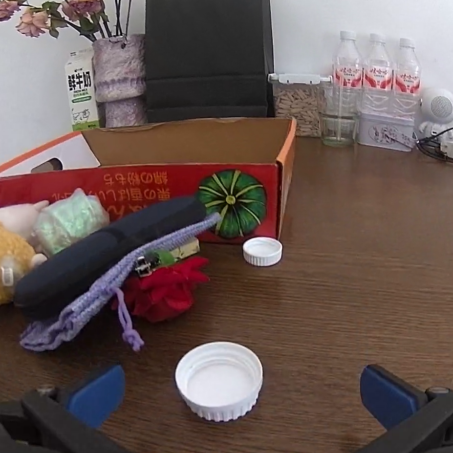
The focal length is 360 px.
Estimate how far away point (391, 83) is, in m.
0.611
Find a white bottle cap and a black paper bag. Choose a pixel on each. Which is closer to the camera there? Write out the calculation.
White bottle cap: pixel (219, 376), depth ≈ 17.2 cm
Black paper bag: pixel (208, 38), depth ≈ 58.6 cm
Compare the depths: 17.2 < 58.6
Closer to the camera: white bottle cap
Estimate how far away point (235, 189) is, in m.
0.271
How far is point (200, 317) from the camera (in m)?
0.229
